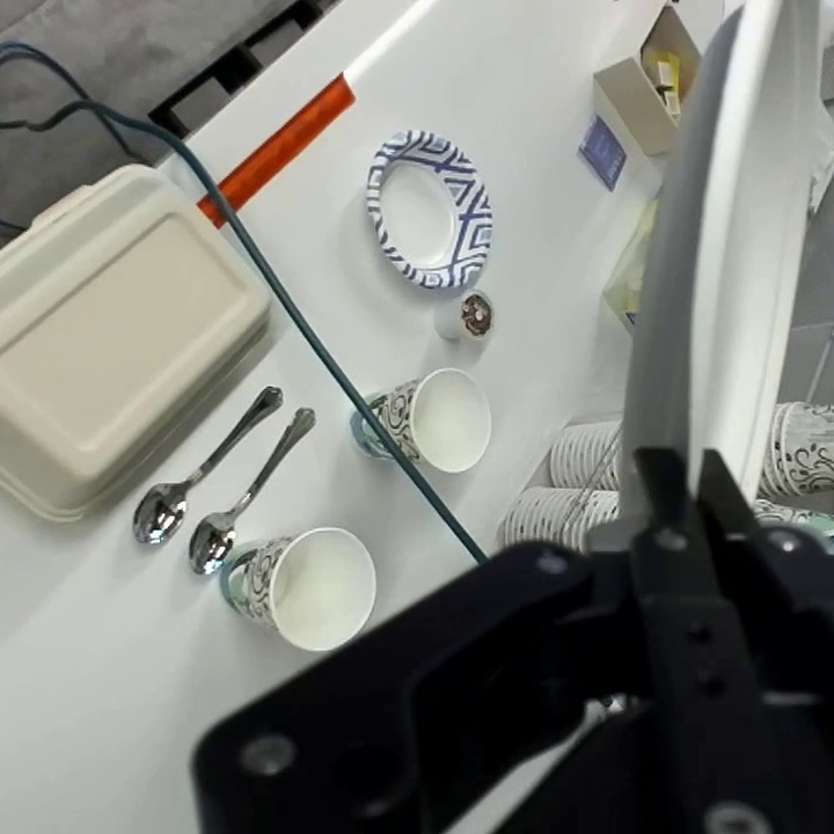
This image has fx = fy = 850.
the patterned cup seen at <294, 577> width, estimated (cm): 11
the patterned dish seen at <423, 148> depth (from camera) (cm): 82
